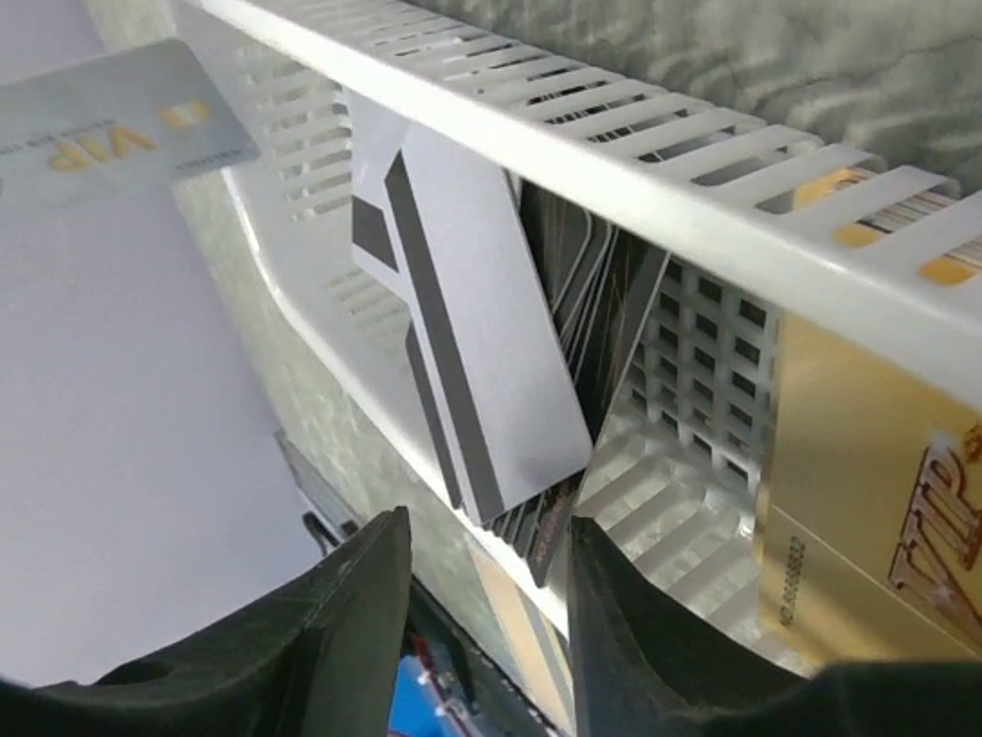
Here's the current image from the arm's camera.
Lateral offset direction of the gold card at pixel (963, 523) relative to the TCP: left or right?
right
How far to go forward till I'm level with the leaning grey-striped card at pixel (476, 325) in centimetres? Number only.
3.5
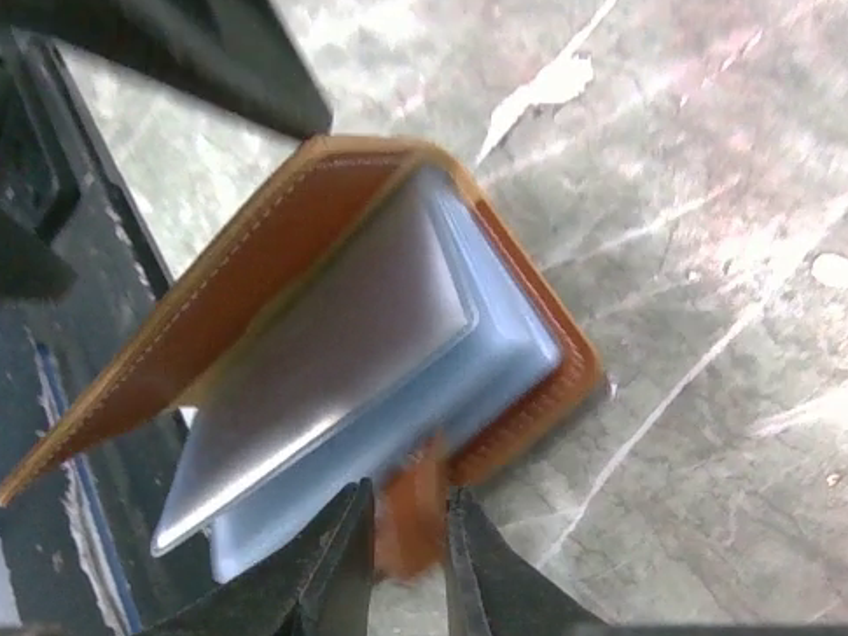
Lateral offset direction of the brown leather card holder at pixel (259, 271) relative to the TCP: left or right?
left
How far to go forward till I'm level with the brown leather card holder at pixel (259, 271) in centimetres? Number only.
3.3
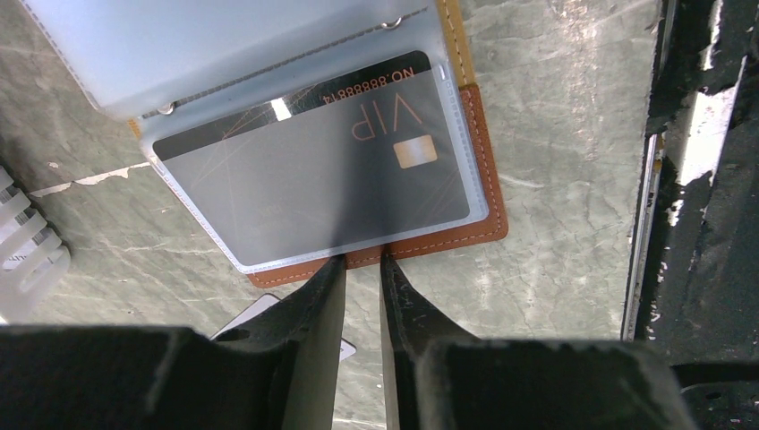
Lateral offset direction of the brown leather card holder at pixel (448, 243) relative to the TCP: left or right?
right
